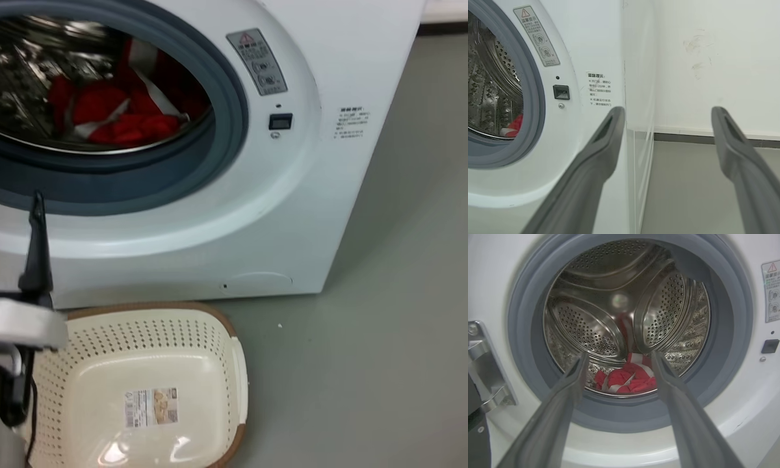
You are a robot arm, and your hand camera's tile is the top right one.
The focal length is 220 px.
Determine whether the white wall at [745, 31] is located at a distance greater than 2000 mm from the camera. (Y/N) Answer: N
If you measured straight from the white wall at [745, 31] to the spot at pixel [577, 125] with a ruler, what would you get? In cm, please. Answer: Roughly 73.1 cm.
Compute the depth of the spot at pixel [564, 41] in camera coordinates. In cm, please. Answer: Close to 29.1 cm.
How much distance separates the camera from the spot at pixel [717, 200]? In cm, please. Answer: About 72.7 cm.
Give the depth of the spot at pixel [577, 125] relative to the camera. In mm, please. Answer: That's 366 mm.
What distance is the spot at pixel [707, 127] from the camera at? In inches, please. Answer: That's 38.0 in.
